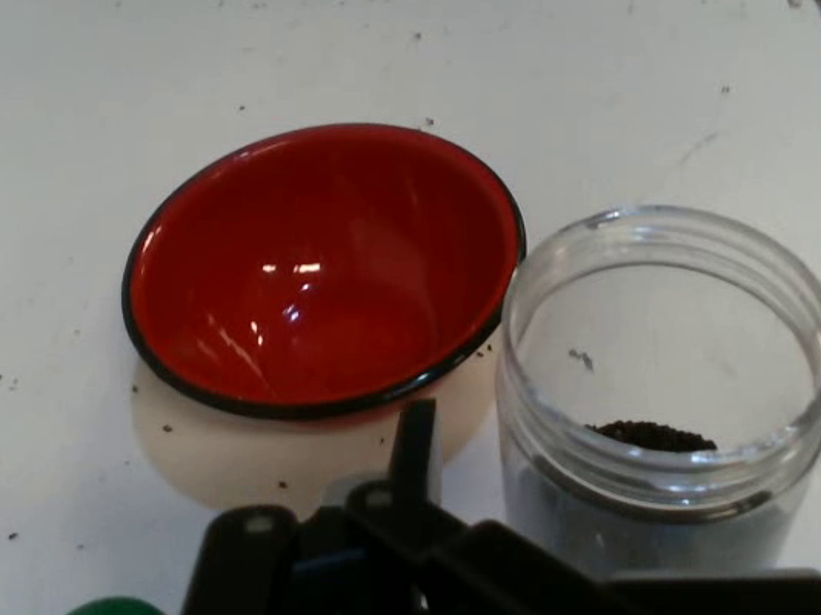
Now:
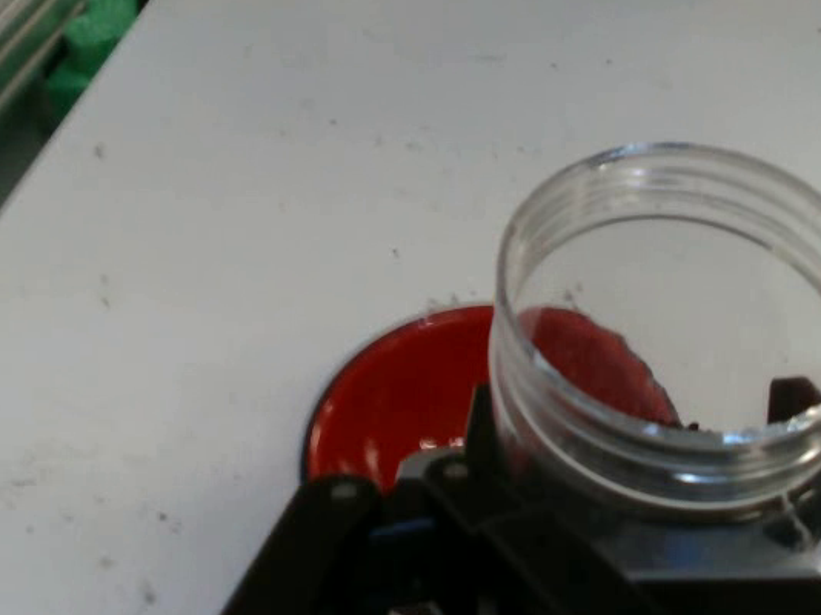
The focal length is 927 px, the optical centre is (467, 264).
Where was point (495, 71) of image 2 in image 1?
out of view
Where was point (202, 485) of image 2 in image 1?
[40, 343]
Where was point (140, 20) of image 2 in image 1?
out of view
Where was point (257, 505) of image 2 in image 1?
[100, 356]
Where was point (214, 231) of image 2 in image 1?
[47, 104]
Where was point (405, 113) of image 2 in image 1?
out of view
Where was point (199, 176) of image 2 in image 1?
[29, 53]
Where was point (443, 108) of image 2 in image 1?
out of view
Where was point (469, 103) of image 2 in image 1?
out of view
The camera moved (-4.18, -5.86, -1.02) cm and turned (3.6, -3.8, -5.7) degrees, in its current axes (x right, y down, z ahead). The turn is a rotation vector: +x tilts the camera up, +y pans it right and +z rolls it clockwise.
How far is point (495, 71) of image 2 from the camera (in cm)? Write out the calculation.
In image 1: out of view, so can't triangulate
Estimated depth ≈ 68.3 cm
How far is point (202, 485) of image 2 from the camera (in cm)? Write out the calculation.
In image 1: (40, 343)
Lens distortion: small
Without the rotation = (40, 343) rotated by (-3.6, 3.8, 5.7) degrees = (102, 360)
Shift in y = 360 - 485 = -125 px
Pixels from centre = 360 - 264 = 96 px
Depth = (focal length * move down - pixels from centre * move ahead) / shift = (927 * (-5.86) - 96 * (-1.02)) / (-125) = (-5432.22 - (-97.92)) / (-125) = -5334.3 / (-125) = 42.7 cm
